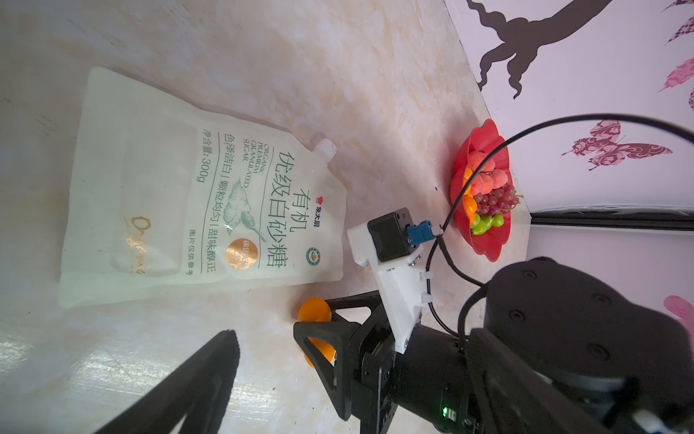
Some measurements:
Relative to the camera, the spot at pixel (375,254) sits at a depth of one hundred eighty-three millimetres.
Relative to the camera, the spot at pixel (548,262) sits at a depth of one hundred thirty-three millimetres.
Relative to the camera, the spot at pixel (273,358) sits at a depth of two hundred thirty-two millimetres.
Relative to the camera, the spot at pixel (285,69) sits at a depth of two hundred forty-two millimetres.
